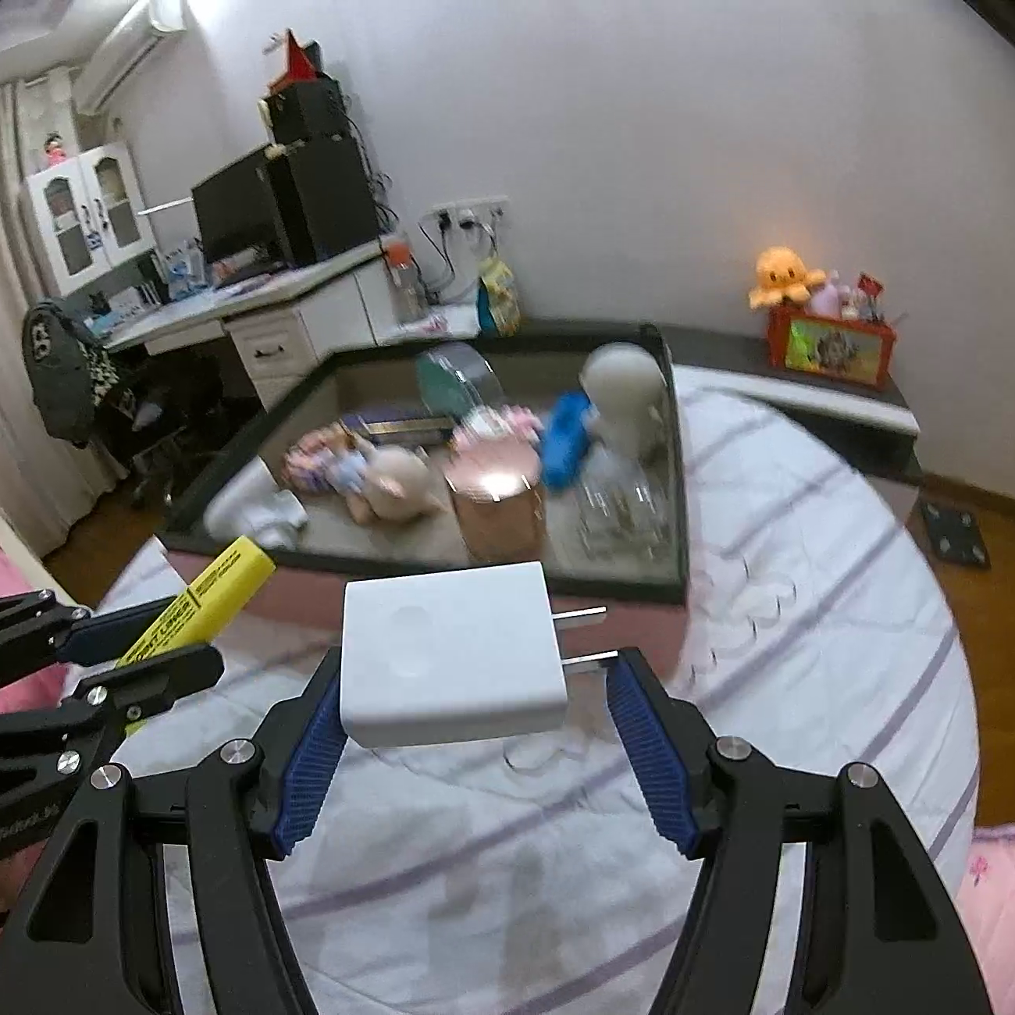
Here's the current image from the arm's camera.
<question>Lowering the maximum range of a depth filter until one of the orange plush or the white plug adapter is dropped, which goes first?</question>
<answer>The orange plush</answer>
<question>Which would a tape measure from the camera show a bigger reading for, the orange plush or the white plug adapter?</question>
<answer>The orange plush</answer>
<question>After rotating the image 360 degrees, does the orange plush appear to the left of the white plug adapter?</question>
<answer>No</answer>
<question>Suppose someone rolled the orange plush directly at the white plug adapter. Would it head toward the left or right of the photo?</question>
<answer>Left</answer>
